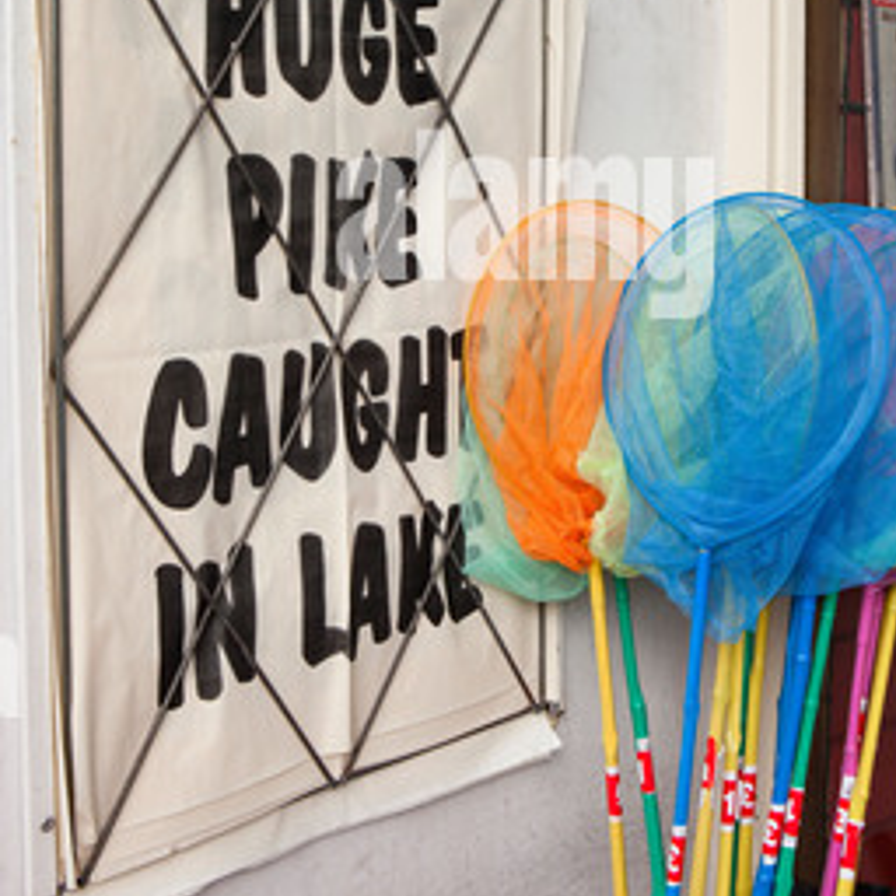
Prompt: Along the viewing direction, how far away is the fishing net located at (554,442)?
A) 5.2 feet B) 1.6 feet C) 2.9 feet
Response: A) 5.2 feet

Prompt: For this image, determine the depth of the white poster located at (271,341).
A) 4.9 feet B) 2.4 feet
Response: A) 4.9 feet

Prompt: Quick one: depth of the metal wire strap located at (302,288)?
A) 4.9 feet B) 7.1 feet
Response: A) 4.9 feet

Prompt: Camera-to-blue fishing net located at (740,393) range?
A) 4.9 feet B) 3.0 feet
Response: A) 4.9 feet

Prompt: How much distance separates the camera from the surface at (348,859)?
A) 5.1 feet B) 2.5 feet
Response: A) 5.1 feet

